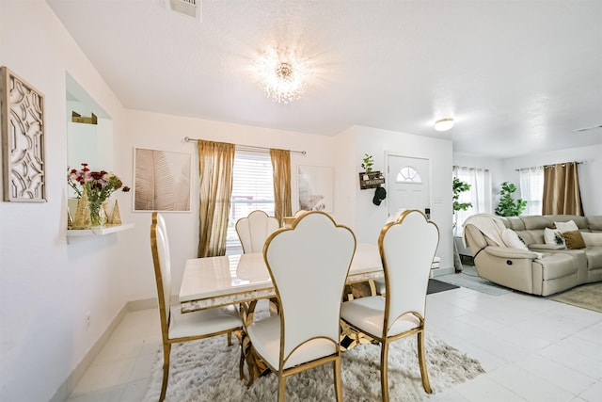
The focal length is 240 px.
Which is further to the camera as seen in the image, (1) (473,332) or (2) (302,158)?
(2) (302,158)

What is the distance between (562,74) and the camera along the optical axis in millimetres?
2158

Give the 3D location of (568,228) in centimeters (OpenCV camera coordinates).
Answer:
(468, 48, 413)

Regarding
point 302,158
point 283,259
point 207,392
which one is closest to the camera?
point 283,259

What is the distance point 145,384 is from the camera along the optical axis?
5.32 ft

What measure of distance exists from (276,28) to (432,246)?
174 cm

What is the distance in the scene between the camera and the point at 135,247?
2881 mm

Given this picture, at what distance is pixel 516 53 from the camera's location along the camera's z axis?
1839 mm

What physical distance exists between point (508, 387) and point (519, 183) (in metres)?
6.02

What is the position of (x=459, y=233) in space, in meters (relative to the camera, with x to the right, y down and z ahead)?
(3.68, 0.74, 5.49)

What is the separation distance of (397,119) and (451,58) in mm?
1408

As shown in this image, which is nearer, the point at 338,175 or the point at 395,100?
the point at 395,100

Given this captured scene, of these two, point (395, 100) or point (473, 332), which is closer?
point (473, 332)

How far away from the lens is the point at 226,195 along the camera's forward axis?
325cm

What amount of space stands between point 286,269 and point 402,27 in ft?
5.60

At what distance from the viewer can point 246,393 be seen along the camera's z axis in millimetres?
1513

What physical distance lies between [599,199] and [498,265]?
3285 millimetres

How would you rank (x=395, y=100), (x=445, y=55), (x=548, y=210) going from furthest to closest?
(x=548, y=210), (x=395, y=100), (x=445, y=55)

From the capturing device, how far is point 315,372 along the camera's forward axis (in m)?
1.69

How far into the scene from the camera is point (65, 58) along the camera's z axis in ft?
5.17

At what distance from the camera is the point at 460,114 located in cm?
311

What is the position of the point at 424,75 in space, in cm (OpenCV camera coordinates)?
(114, -115, 217)

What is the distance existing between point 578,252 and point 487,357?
312 cm
